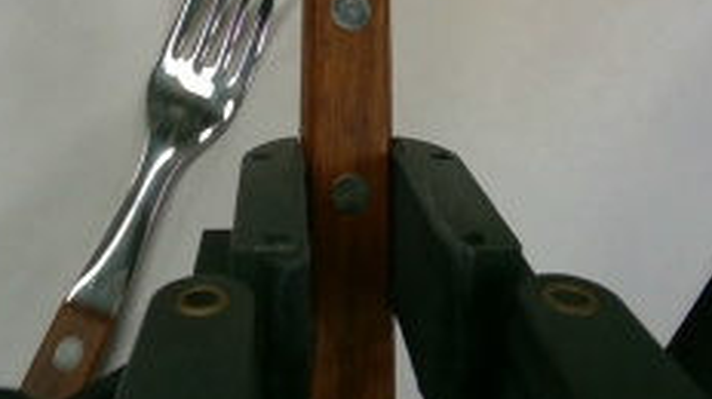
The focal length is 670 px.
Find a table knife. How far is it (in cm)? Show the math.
Pixel: (348, 133)
Opposite edges: (305, 147), (388, 147)
Apparent size = 388 − 305 = 83 px
True size ≈ 1.1 cm
Distance = focal length × true size ÷ apparent size = 670 × 1.1 ÷ 83 = 8.9 cm
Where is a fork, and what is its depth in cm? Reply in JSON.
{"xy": [170, 133], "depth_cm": 16.6}
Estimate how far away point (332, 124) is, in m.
0.086
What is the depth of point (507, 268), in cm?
7.0
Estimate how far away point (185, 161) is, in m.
0.166
